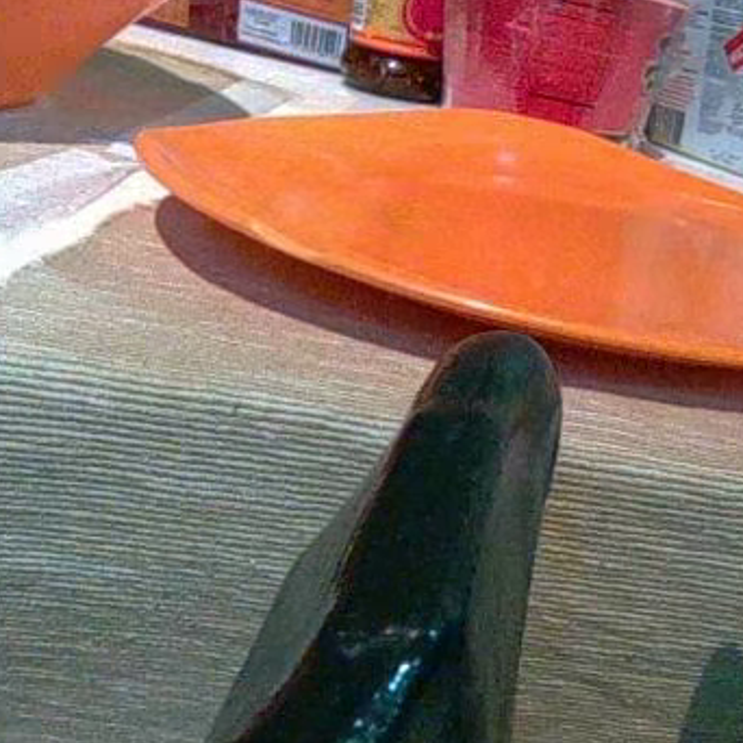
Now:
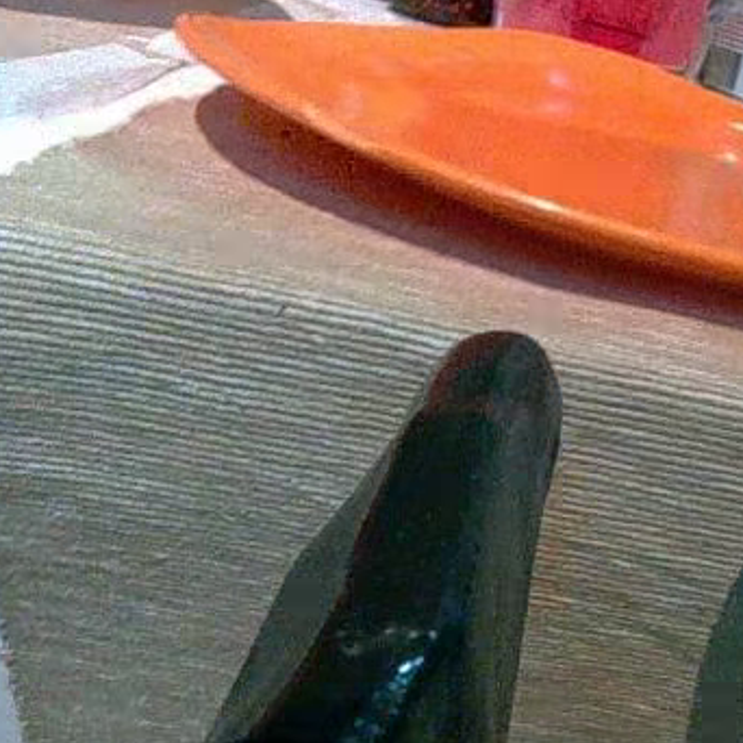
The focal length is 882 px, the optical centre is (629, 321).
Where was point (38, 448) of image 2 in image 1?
[15, 544]
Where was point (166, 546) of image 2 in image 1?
[136, 626]
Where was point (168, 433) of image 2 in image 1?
[136, 524]
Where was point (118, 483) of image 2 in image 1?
[90, 571]
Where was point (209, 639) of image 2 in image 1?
[179, 710]
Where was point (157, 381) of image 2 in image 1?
[124, 478]
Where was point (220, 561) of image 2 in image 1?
[186, 638]
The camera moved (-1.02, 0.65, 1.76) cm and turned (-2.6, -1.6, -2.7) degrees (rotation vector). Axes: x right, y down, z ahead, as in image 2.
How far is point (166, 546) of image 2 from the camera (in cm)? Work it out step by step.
In image 1: (136, 626)
Lens distortion: small
With the camera's turn undone = (136, 626) rotated by (2.6, 1.6, 2.7) degrees = (162, 555)
Disparity in y = 555 − 546 = 9 px, too small to triangulate
Estimated depth ≈ 13.8 cm
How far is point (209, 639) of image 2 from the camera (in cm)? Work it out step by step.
In image 1: (179, 710)
Lens distortion: small
With the camera's turn undone = (179, 710) rotated by (2.6, 1.6, 2.7) degrees = (201, 638)
Disparity in x = 201 − 209 = -8 px, too small to triangulate
Estimated depth ≈ 14.8 cm
